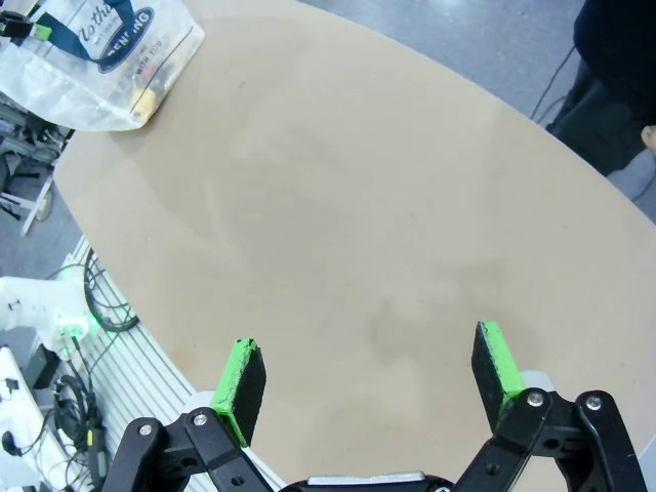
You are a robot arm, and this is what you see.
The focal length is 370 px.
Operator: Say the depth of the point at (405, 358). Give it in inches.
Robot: About 13.1 inches
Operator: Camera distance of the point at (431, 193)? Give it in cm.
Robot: About 35.1 centimeters
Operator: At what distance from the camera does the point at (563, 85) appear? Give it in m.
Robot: About 0.965 meters
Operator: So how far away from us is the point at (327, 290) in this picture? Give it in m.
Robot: About 0.370 meters
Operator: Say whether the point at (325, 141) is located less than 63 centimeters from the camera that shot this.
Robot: Yes
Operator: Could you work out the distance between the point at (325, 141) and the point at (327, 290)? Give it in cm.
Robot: About 16.3 centimeters
